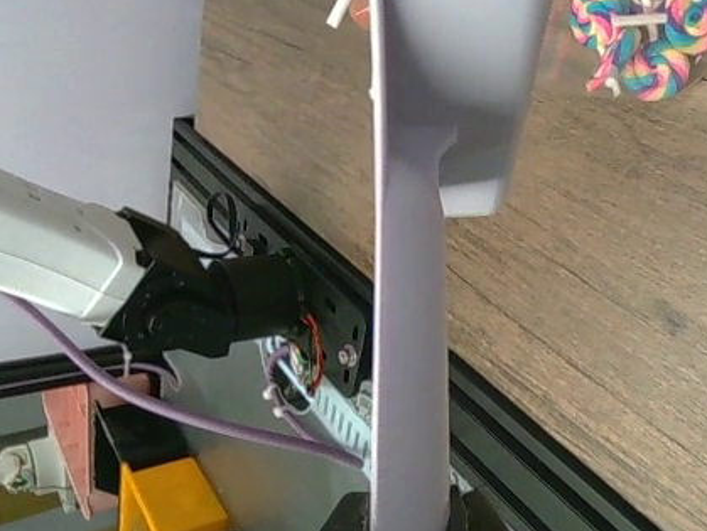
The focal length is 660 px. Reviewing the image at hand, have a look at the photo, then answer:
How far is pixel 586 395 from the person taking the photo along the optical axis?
30.2cm

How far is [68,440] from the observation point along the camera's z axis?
1055mm

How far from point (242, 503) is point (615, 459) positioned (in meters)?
0.47

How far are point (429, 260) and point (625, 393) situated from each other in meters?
0.23

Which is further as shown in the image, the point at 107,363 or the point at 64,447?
the point at 64,447

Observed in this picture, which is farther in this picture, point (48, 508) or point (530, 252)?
point (48, 508)

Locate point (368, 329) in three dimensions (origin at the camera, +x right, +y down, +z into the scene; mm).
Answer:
(11, 43, 437)

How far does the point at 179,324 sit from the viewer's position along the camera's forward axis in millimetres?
429

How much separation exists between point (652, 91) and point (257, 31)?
0.37m

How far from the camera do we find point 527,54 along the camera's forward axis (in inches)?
3.46

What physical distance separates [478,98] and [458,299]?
286 mm

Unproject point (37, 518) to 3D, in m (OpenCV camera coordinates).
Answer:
(-1.434, 1.156, 3.042)

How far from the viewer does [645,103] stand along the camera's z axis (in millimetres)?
264

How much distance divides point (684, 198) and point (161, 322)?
30.8 centimetres

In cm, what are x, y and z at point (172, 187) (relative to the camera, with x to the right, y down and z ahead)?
(-19.9, -8.5, 75.0)

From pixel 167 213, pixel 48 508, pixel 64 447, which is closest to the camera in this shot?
pixel 167 213

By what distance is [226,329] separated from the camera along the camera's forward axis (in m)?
0.45

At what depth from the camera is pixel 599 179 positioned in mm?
285

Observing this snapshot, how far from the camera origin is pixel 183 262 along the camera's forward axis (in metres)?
0.43

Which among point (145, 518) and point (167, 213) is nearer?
point (145, 518)

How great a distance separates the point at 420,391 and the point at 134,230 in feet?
1.23

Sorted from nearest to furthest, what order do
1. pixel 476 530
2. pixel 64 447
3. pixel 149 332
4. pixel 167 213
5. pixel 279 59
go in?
pixel 476 530, pixel 149 332, pixel 279 59, pixel 167 213, pixel 64 447

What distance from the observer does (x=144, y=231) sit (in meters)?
0.43
